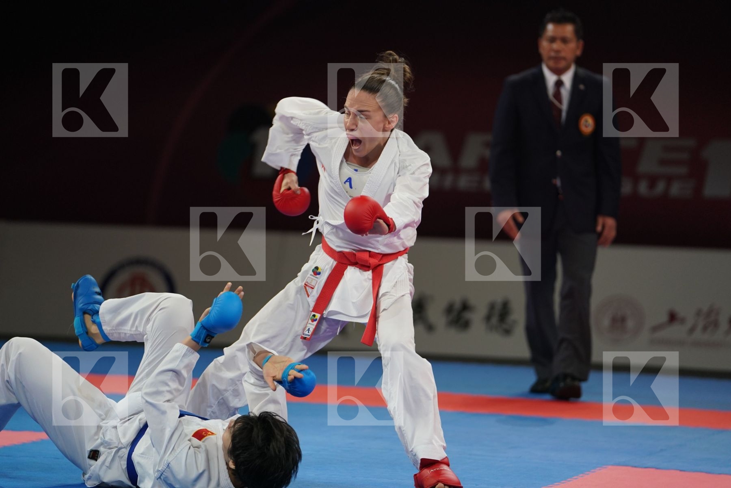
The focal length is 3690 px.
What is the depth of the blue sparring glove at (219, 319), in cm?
1140.0
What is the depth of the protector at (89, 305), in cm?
1185.0
